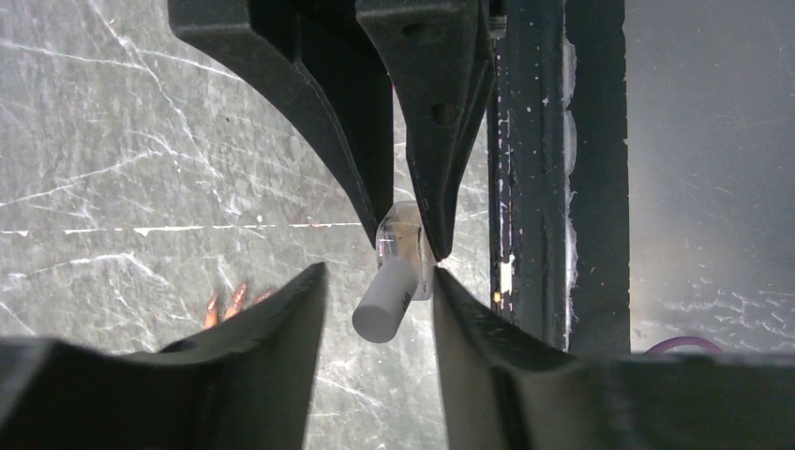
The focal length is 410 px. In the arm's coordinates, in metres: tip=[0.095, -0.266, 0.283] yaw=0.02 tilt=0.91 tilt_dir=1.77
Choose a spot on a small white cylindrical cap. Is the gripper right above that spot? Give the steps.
Small white cylindrical cap: pixel (379, 313)
Going straight down, the gripper lands at: (379, 274)
Offset right in the picture ≈ 0.006 m
Offset up in the picture ≈ -0.009 m
Picture right, in the arm's axes = (cos(yaw), sin(yaw)) = (cos(0.02), sin(0.02)) = (1.000, 0.020)
Picture up, in the arm's axes = (-sin(yaw), cos(yaw)) = (-0.020, 1.000)
Move = offset right × picture right + offset up × picture up = 0.006 × (1.000, 0.020) + (-0.009) × (-0.020, 1.000) = (0.006, -0.009) m
Goal = tip + move = (0.095, -0.266) + (0.006, -0.009) = (0.101, -0.275) m
Length of the move = √(0.006² + (-0.009)²) = 0.011 m
Lined up (within 0.02 m)? 0.011 < 0.02, so yes
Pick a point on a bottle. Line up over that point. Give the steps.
Bottle: pixel (401, 285)
Going straight down, the gripper lands at: (379, 274)
Offset right in the picture ≈ 0.010 m
Offset up in the picture ≈ -0.002 m
Picture right, in the arm's axes = (cos(yaw), sin(yaw)) = (cos(0.02), sin(0.02)) = (1.000, 0.020)
Picture up, in the arm's axes = (-sin(yaw), cos(yaw)) = (-0.020, 1.000)
Move = offset right × picture right + offset up × picture up = 0.010 × (1.000, 0.020) + (-0.002) × (-0.020, 1.000) = (0.010, -0.002) m
Goal = tip + move = (0.095, -0.266) + (0.010, -0.002) = (0.105, -0.268) m
Length of the move = √(0.010² + (-0.002)²) = 0.010 m
Already lined up (within 0.02 m)? 0.010 < 0.02, so yes
